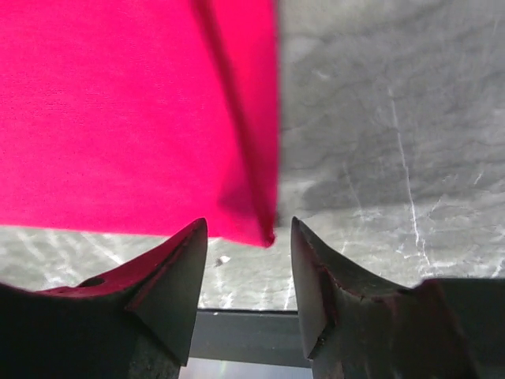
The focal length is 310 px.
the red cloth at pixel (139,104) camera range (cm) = 12
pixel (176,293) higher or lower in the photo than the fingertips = lower
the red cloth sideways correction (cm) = left 4
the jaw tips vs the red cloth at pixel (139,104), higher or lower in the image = lower
